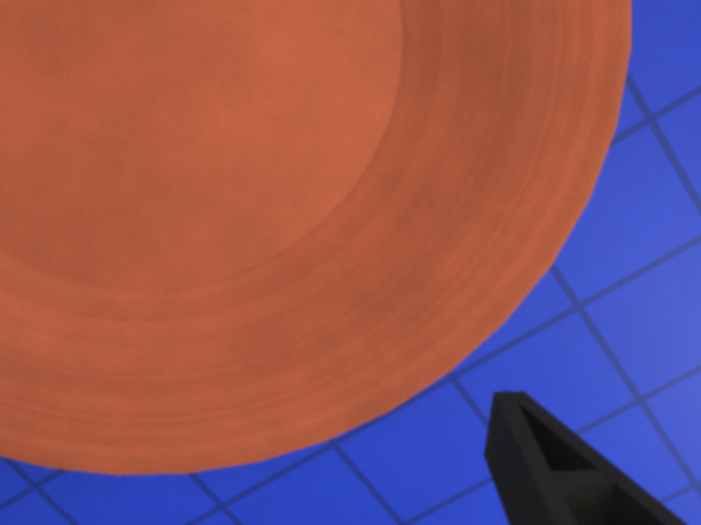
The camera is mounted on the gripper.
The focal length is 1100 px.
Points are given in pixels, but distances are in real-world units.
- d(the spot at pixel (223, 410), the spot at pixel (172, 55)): 10 centimeters
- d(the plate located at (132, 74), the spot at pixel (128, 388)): 9 centimeters
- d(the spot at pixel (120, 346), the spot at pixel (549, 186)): 12 centimeters
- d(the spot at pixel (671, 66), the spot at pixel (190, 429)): 16 centimeters
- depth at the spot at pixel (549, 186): 28 centimeters
